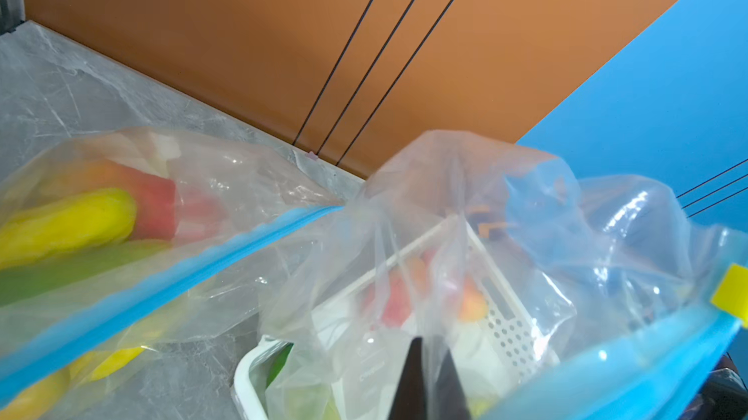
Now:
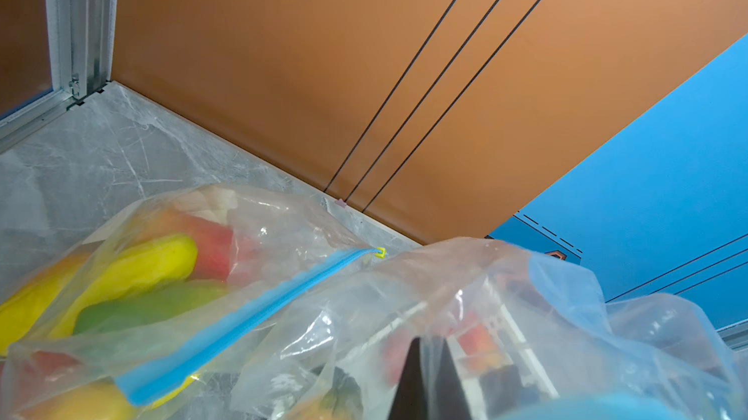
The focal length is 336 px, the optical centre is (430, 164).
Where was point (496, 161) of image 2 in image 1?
[476, 101]
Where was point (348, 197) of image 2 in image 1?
[320, 149]
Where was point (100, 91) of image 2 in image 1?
[12, 31]
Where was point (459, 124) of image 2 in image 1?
[434, 60]
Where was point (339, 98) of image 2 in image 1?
[298, 34]
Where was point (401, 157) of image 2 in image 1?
[374, 102]
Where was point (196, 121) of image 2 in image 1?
[137, 67]
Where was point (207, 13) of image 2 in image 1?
out of view
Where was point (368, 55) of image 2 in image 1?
out of view
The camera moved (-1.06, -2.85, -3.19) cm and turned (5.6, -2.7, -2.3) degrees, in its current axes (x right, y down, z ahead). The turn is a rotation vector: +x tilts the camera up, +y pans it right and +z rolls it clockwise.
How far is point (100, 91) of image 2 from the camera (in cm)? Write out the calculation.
In image 1: (12, 31)
Lens distortion: small, but non-square pixels can throw off triangulation
Depth by eye ~ 43.4 cm
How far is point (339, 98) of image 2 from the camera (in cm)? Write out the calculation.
In image 1: (298, 34)
Lens distortion: small, but non-square pixels can throw off triangulation
Depth by eye ~ 46.2 cm
